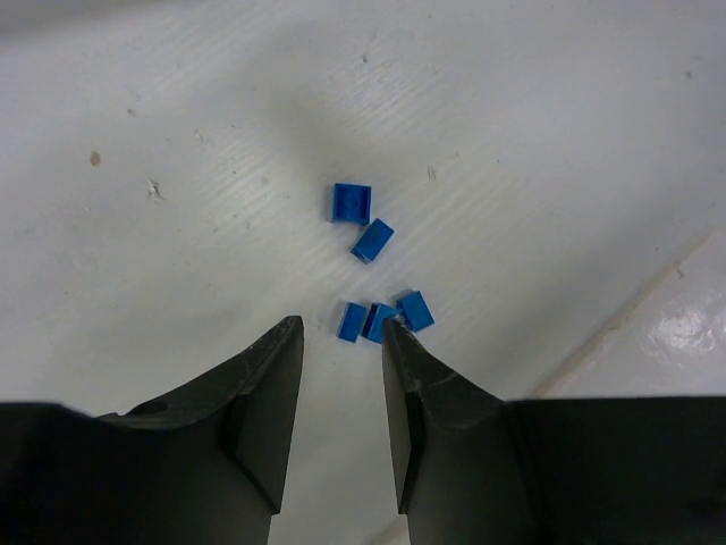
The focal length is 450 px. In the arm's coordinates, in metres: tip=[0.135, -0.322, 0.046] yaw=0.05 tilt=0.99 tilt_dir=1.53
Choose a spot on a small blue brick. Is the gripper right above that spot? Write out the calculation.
Small blue brick: pixel (377, 235)
Where the gripper would land: (339, 325)
Gap right in the image ≈ 0.015 m
Gap up in the image ≈ 0.038 m
Image right, in the arm's axes = (cos(yaw), sin(yaw)) = (cos(0.05), sin(0.05)) = (0.999, 0.050)
Image up, in the arm's axes = (-sin(yaw), cos(yaw)) = (-0.050, 0.999)
Move = gap right × image right + gap up × image up = 0.015 × (0.999, 0.050) + 0.038 × (-0.050, 0.999) = (0.013, 0.039) m
Goal = tip + move = (0.135, -0.322) + (0.013, 0.039) = (0.148, -0.283) m
Distance to move = √(0.013² + 0.039²) = 0.041 m
Lined up (within 0.02 m)? 0.041 ≥ 0.02, so no
